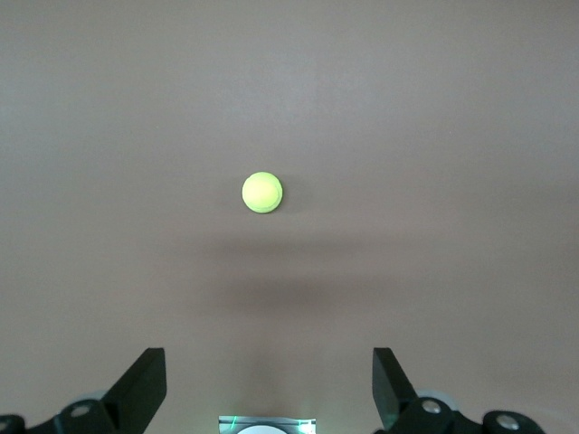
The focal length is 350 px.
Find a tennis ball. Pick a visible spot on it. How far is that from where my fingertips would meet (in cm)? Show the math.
Where the fingertips would meet: at (270, 353), depth ≈ 16.4 cm
Tennis ball: at (262, 192), depth ≈ 55.5 cm
Ahead = object depth − fingertip depth = 55.5 − 16.4 = 39.1 cm
Right of the fingertips ≈ -3.6 cm
Down from the fingertips ≈ -10.8 cm
Straight-line distance = √(ahead² + right² + down²) = √(39.1² + (-3.6)² + (-10.8)²) = 40.7 cm
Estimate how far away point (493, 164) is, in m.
0.58
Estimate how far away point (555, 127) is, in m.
0.57
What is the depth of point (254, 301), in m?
0.64
